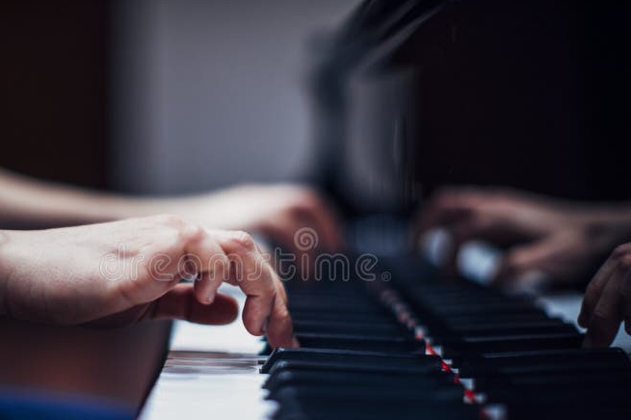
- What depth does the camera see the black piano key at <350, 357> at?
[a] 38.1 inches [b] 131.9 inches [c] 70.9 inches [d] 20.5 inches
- [d] 20.5 inches
